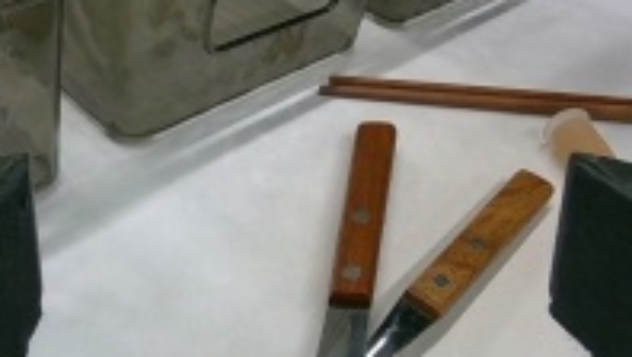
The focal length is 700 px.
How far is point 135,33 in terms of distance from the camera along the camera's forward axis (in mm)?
227

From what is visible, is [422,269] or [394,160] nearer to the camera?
[422,269]

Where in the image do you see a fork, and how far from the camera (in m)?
(397, 320), 0.219 m

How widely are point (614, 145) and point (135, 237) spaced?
0.23m

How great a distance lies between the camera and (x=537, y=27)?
16.67 inches

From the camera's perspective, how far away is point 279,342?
20.8cm

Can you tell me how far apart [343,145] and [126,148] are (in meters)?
0.09

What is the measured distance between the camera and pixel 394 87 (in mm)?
325

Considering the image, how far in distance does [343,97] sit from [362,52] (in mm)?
45

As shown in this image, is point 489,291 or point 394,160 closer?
point 489,291

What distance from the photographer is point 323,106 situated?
30.8 cm

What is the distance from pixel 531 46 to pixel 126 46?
0.836 feet

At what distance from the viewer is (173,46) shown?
0.790ft

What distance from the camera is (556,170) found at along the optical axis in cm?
31.3

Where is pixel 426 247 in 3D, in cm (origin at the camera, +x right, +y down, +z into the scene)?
(3.8, 2.4, 25.5)

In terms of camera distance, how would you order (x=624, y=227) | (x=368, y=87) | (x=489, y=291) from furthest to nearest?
(x=368, y=87), (x=489, y=291), (x=624, y=227)

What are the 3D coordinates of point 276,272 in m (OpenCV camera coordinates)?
(-0.014, 0.031, 0.228)

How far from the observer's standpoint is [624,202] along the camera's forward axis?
0.08 metres
